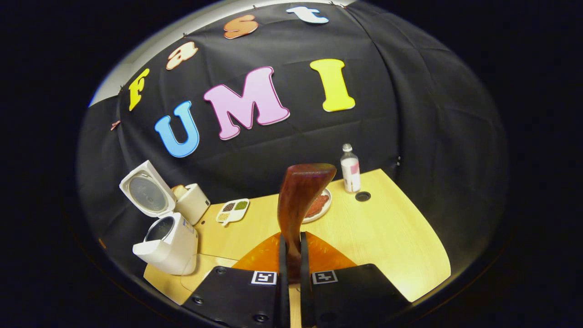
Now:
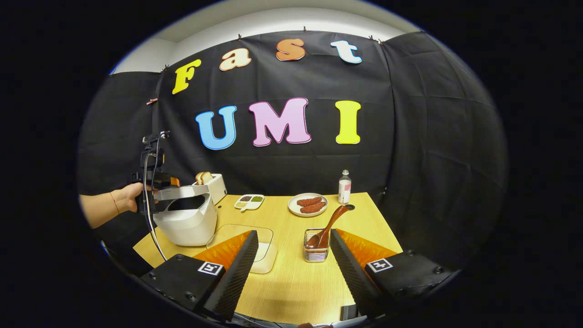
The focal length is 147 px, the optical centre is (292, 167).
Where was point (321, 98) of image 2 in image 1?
[290, 62]
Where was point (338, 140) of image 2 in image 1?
[326, 108]
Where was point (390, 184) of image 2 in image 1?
[404, 152]
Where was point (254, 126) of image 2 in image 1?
[215, 117]
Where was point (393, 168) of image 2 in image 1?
[404, 133]
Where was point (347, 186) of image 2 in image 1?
[354, 167]
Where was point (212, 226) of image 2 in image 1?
[191, 251]
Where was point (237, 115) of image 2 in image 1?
[194, 110]
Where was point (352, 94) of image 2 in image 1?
[328, 52]
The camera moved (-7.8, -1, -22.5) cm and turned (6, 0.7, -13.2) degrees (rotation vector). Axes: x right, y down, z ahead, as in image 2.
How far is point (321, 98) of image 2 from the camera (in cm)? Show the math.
Match in image 1: (290, 62)
Lens distortion: too large to triangulate
Estimated depth: about 77.7 cm
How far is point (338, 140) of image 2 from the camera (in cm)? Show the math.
Match in image 1: (326, 108)
Lens distortion: too large to triangulate
Estimated depth: about 85.1 cm
